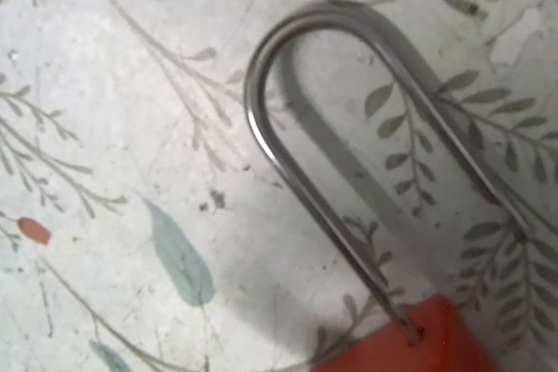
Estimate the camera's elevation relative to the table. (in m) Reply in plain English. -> It's 0.091 meters up.
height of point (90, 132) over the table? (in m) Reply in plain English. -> It's 0.000 meters up.
